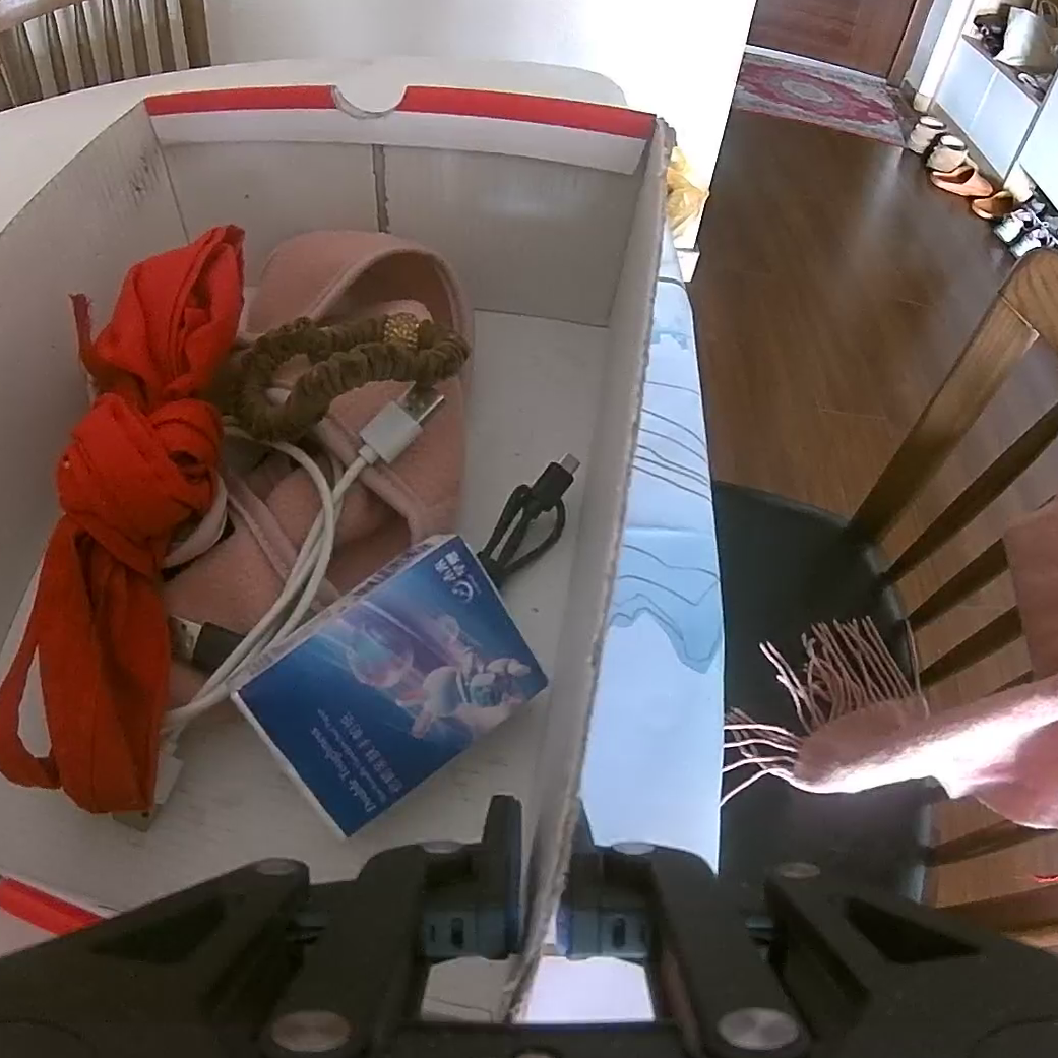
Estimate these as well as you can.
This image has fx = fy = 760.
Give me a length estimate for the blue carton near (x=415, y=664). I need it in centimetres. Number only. 7.3
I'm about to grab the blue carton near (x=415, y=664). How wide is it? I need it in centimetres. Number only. 5.1
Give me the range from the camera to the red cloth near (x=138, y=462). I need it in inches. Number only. 7.4
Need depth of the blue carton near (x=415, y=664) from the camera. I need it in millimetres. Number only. 197
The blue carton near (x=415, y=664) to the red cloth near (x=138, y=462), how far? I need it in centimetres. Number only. 9.8
